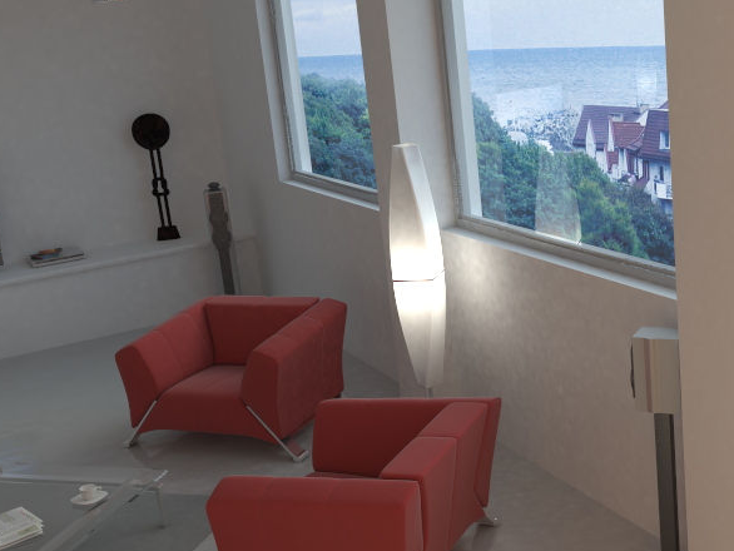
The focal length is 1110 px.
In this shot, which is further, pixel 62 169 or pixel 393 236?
pixel 62 169

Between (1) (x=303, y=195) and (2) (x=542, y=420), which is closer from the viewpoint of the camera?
(2) (x=542, y=420)

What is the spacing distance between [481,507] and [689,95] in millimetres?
2213

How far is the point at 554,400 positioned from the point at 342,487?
1719mm

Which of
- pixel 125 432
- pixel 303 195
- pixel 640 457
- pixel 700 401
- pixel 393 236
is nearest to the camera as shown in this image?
pixel 700 401

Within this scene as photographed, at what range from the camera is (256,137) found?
9.38 meters

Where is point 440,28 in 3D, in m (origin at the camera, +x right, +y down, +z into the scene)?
(0.42, -1.40, 6.27)

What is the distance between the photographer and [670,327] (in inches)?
185

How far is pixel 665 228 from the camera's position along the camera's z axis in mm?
4804

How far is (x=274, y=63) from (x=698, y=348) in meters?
5.42

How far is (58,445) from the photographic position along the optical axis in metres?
7.22

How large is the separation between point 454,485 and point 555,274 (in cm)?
129

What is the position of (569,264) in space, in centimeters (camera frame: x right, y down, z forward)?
(99, -5, 541)

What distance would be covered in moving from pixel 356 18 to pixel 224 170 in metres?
3.38

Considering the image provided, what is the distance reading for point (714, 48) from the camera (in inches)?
151

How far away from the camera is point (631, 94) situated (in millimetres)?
4837

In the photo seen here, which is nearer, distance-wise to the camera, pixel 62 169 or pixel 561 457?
pixel 561 457

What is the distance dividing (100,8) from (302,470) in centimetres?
516

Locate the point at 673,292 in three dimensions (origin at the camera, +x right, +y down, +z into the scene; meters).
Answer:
(1.33, 0.07, 4.74)

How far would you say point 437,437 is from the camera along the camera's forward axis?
4698 millimetres

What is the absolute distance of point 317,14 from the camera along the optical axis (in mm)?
7958

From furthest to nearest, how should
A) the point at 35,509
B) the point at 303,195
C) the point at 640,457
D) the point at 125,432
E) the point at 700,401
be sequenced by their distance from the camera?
the point at 303,195, the point at 125,432, the point at 35,509, the point at 640,457, the point at 700,401

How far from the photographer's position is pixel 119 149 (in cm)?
1000
